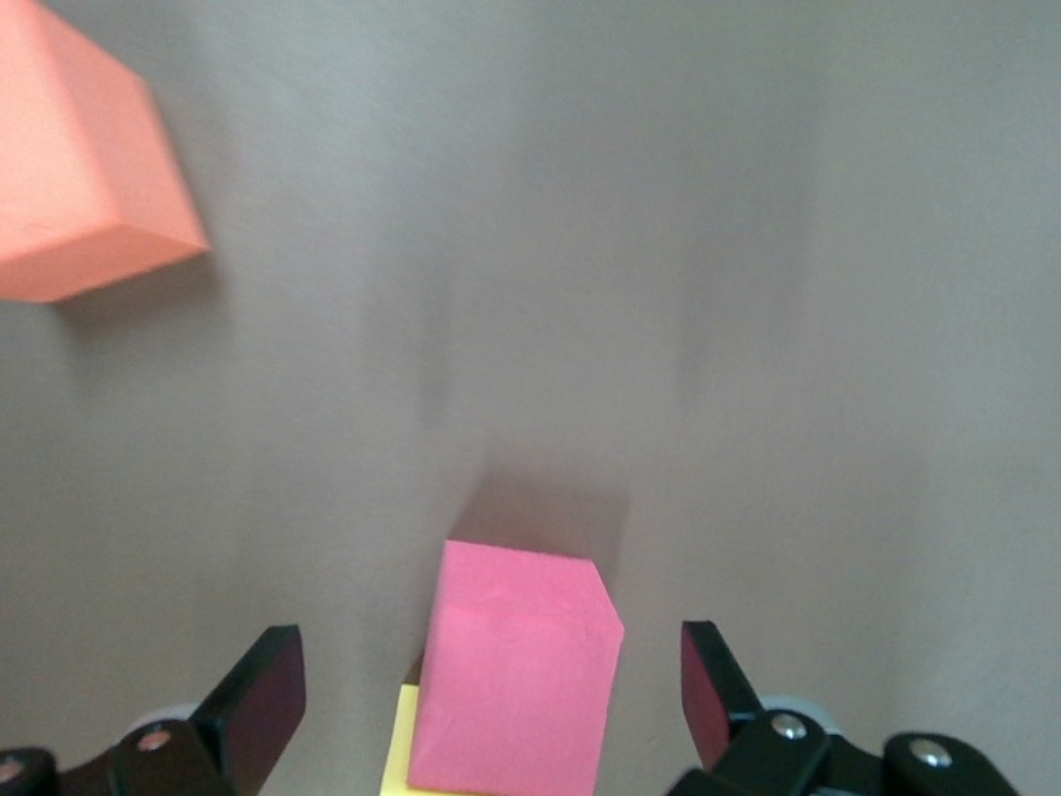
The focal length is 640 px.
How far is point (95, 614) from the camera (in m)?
0.23
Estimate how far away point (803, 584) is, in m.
0.26
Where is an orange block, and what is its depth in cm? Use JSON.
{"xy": [96, 211], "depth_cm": 17.4}
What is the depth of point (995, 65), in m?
0.24
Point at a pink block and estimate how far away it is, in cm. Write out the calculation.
Pixel: (524, 637)
Endpoints: (425, 662), (611, 689)
Apparent size = sqrt((611 - 425)^2 + (689 - 662)^2) = 188 px
True size ≈ 5.5 cm
Distance = focal length * true size / apparent size = 640 * 5.5 / 188 = 18.7 cm
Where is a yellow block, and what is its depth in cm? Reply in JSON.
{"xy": [395, 771], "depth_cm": 19.8}
